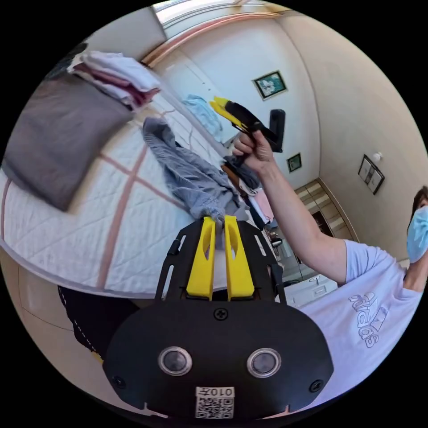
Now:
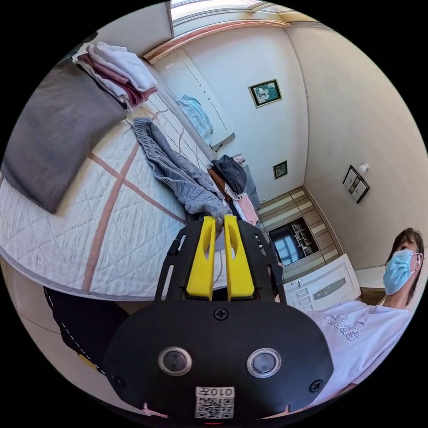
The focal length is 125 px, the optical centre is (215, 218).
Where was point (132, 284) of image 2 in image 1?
[149, 280]
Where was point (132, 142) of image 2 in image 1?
[141, 142]
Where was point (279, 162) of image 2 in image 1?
[292, 155]
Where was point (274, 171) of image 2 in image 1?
[288, 165]
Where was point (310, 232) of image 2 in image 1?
[328, 227]
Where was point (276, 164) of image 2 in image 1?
[290, 157]
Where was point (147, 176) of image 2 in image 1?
[159, 174]
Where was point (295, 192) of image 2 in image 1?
[311, 186]
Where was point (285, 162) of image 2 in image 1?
[298, 154]
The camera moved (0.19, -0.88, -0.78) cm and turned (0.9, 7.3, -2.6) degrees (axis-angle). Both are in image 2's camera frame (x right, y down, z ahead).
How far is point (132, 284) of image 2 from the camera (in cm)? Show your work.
Same point in image 1: (149, 280)
Lens distortion: too large to triangulate
Depth: about 16.9 cm
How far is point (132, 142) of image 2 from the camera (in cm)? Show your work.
Same point in image 1: (141, 142)
Lens distortion: too large to triangulate
Depth: about 23.3 cm
